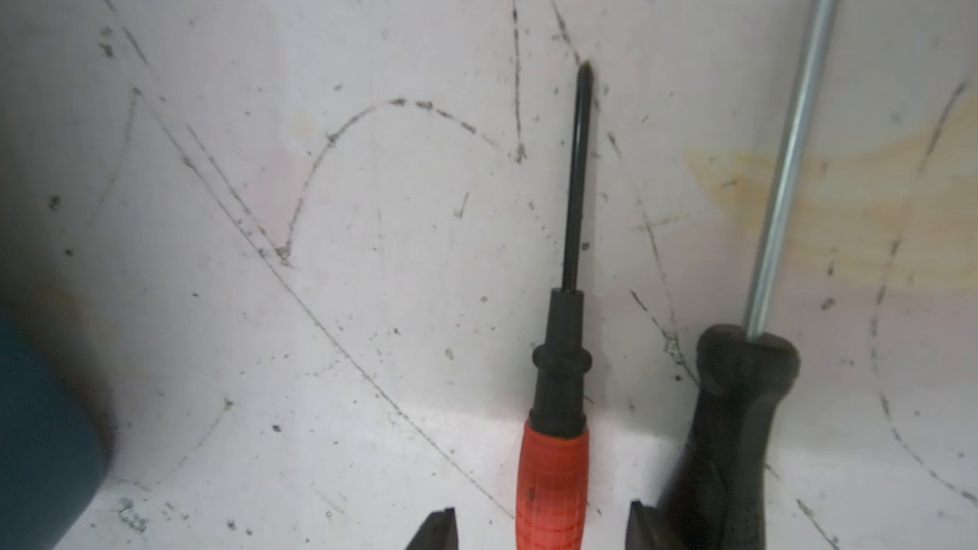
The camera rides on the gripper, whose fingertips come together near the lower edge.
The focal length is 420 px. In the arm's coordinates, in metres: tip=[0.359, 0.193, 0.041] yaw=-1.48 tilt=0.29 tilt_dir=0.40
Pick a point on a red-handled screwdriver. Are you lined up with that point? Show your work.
Red-handled screwdriver: at (554, 497)
Spot straight below the gripper: (543, 507)
Error right in the picture: about 0.003 m
Error up in the picture: about 0.003 m
Picture right, in the arm's axes = (cos(yaw), sin(yaw)) = (cos(-1.48), sin(-1.48)) = (0.091, -0.996)
Picture up, in the arm's axes = (-sin(yaw), cos(yaw)) = (0.996, 0.091)
Move = error right * picture right + error up * picture up = 0.003 * (0.091, -0.996) + 0.003 * (0.996, 0.091) = (0.003, -0.003) m
New position = tip + move = (0.359, 0.193) + (0.003, -0.003) = (0.362, 0.190) m
Length of the move = sqrt(0.003^2 + (-0.003)^2) = 0.004 m
Lined up (within 0.02 m)? 0.004 < 0.02, so yes
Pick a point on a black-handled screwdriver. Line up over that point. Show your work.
Black-handled screwdriver: at (730, 447)
Spot straight below the gripper: (543, 507)
Error right in the picture: about 0.043 m
Error up in the picture: about 0.019 m
Picture right, in the arm's axes = (cos(yaw), sin(yaw)) = (cos(-1.48), sin(-1.48)) = (0.091, -0.996)
Picture up, in the arm's axes = (-sin(yaw), cos(yaw)) = (0.996, 0.091)
Move = error right * picture right + error up * picture up = 0.043 * (0.091, -0.996) + 0.019 * (0.996, 0.091) = (0.023, -0.041) m
New position = tip + move = (0.359, 0.193) + (0.023, -0.041) = (0.382, 0.152) m
Length of the move = sqrt(0.023^2 + (-0.041)^2) = 0.047 m
Lined up before the move (within 0.02 m)? 0.047 >= 0.02, so no
